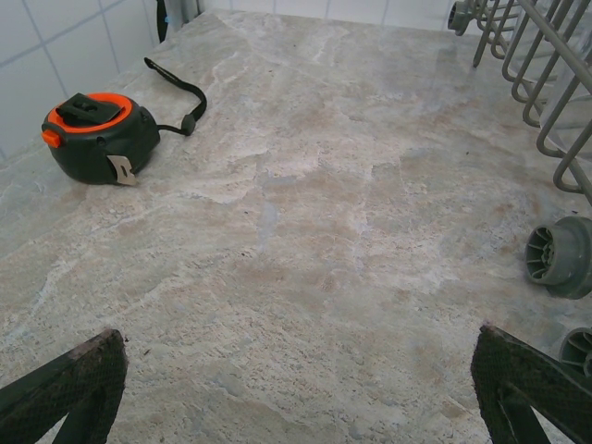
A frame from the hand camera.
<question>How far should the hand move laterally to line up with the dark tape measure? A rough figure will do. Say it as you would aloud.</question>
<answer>Four inches left</answer>
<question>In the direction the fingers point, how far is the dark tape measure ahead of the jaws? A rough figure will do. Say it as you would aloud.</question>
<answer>Five inches</answer>
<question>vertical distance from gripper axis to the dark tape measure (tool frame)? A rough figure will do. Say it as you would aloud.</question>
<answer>One inch up</answer>
